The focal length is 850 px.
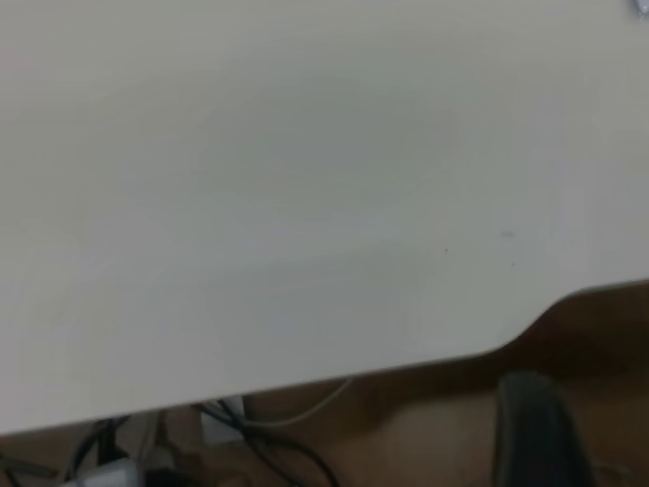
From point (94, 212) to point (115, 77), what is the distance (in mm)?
78

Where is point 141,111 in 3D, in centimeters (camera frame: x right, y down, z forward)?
(-10.1, -7.3, 48.0)

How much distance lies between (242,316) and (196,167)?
0.087m

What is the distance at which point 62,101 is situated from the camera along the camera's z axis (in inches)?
19.08

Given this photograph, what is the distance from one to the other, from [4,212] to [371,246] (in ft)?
0.646

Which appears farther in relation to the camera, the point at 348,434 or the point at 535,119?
the point at 348,434

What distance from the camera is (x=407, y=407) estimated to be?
1220mm

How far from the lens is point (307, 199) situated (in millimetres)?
462

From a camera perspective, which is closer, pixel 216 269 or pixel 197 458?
pixel 216 269

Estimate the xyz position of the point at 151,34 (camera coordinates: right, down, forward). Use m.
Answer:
(-0.097, -0.118, 0.491)

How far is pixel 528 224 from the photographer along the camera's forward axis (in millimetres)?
450

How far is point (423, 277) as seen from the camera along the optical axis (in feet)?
1.466

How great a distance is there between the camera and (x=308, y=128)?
1.547 feet

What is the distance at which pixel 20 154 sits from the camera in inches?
18.84

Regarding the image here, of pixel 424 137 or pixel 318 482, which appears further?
pixel 318 482

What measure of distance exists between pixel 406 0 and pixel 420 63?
40 millimetres

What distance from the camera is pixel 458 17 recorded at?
482 millimetres

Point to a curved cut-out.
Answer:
[540,318]
